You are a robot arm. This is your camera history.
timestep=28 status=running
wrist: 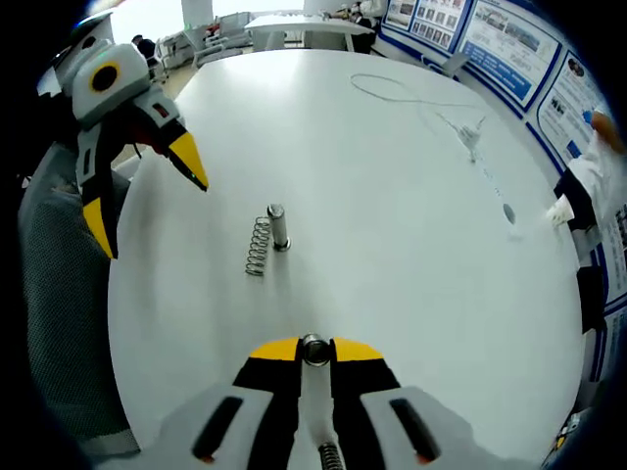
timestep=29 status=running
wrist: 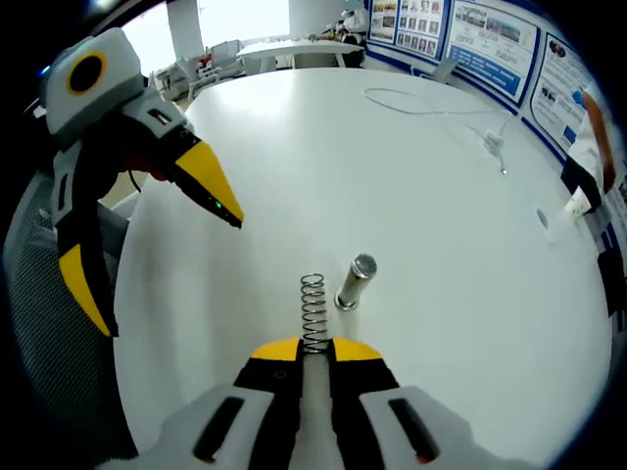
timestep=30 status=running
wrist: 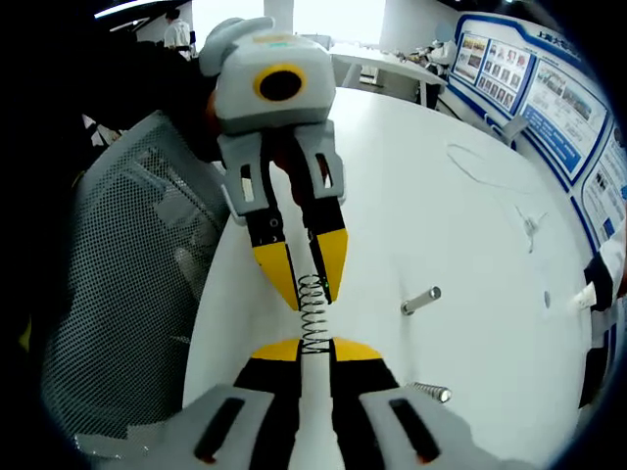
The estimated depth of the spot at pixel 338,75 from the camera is 189.4 cm.
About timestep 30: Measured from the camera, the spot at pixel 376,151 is 35.1 cm away.
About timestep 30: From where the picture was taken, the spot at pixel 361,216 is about 26.5 cm away.
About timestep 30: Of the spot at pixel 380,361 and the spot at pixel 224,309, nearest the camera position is the spot at pixel 380,361.
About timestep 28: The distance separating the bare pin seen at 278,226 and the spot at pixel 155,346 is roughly 16.9 cm.
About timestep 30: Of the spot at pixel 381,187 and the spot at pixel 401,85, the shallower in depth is the spot at pixel 381,187.
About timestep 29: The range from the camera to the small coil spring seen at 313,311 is 13.2 cm.
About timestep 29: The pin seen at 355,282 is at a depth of 9.0 cm.
